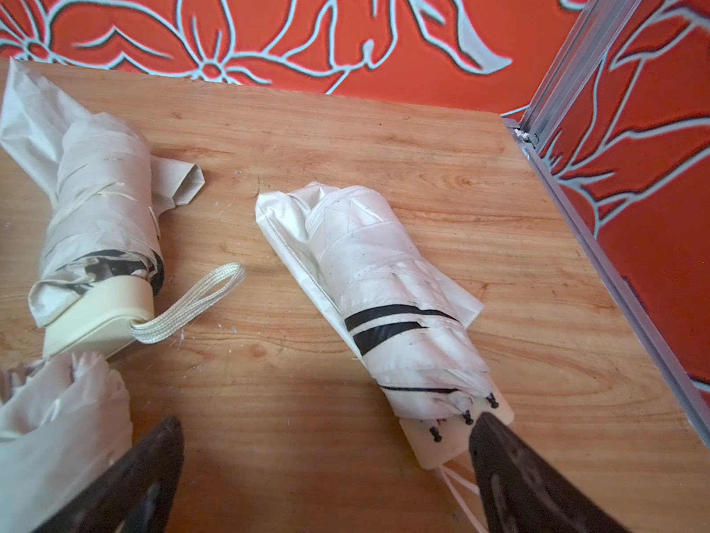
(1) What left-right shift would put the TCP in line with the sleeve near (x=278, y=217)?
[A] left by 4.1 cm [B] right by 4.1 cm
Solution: [A] left by 4.1 cm
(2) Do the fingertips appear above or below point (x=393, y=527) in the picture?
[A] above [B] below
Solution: [A] above
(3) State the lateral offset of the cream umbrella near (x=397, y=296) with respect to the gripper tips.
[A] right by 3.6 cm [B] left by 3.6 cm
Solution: [A] right by 3.6 cm
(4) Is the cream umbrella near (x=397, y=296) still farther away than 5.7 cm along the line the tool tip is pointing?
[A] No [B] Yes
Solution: [B] Yes
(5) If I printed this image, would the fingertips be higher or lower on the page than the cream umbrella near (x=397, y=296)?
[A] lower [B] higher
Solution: [A] lower
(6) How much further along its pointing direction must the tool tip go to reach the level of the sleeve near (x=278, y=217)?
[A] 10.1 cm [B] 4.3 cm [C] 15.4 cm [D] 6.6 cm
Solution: [C] 15.4 cm
